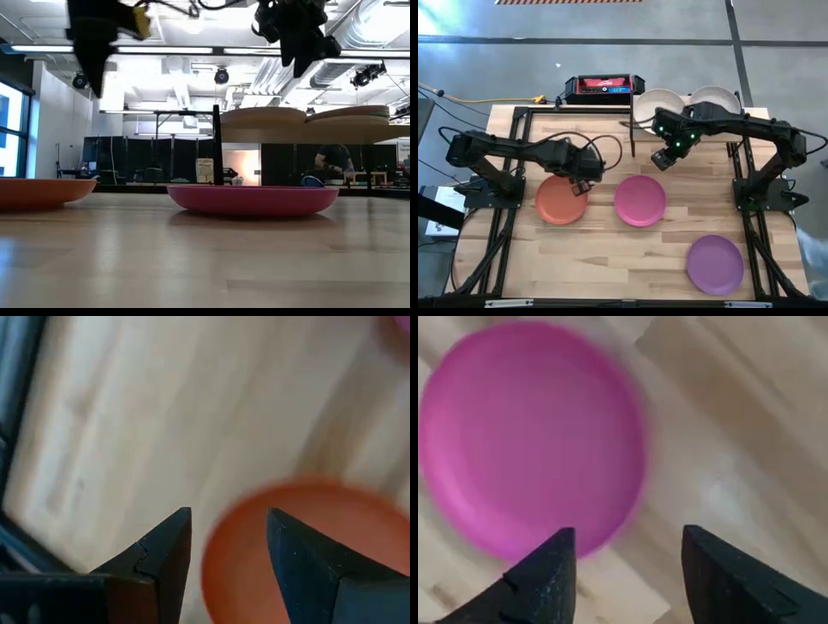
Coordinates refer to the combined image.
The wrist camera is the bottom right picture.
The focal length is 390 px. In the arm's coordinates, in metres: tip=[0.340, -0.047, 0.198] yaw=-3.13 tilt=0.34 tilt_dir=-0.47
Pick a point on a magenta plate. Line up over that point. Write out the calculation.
Magenta plate: at (532, 438)
Going straight down, the gripper lands at: (686, 448)
Error right in the picture ≈ -0.126 m
Error up in the picture ≈ 0.004 m
Picture right, in the arm's axes = (cos(yaw), sin(yaw)) = (cos(-3.13), sin(-3.13)) = (-1.000, -0.012)
Picture up, in the arm's axes = (-sin(yaw), cos(yaw)) = (0.012, -1.000)
Move = error right × picture right + error up × picture up = -0.126 × (-1.000, -0.012) + 0.004 × (0.012, -1.000) = (0.126, -0.002) m
Goal = tip + move = (0.340, -0.047) + (0.126, -0.002) = (0.466, -0.049) m
Distance to move = √(0.126² + (-0.002)²) = 0.126 m
Lined up already (within 0.02 m)? 0.126 ≥ 0.02, so no
